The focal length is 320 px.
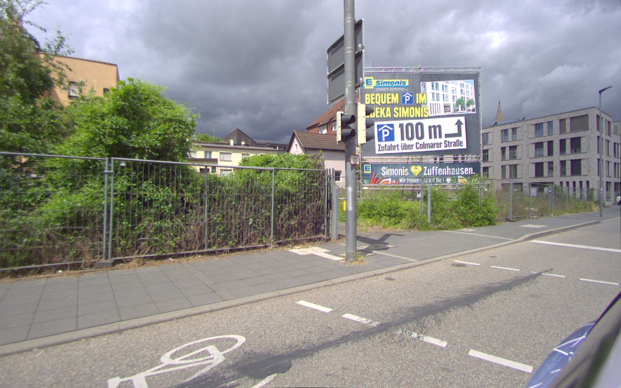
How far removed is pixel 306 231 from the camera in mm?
8779

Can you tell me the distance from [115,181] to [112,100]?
1808 mm

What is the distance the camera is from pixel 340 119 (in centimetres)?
632

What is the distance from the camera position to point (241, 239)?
7.57m

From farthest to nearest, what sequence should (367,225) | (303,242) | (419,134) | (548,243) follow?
(419,134)
(367,225)
(548,243)
(303,242)

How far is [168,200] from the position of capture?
677 centimetres

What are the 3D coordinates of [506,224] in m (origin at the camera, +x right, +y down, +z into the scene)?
(8.26, 1.38, 13.25)

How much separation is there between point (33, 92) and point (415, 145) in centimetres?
1462

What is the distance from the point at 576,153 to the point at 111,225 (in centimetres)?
6500

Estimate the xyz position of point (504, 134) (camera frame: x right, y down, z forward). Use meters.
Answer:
(37.80, -10.19, 61.36)

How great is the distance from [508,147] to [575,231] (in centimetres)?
5653

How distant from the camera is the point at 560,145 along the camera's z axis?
174 feet

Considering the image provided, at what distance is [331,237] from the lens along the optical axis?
9121mm

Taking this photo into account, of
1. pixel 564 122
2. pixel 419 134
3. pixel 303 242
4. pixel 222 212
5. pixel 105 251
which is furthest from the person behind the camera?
pixel 564 122

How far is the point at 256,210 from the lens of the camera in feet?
25.8

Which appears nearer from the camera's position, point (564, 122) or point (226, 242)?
point (226, 242)

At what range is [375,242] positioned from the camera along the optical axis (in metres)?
8.91

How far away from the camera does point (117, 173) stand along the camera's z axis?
6659 millimetres

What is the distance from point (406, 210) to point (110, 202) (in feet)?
33.3

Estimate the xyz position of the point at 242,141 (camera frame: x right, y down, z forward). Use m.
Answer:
(-11.17, -8.26, 56.01)

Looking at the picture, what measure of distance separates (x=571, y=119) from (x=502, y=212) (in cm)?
5017

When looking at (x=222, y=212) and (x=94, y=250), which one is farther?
(x=222, y=212)
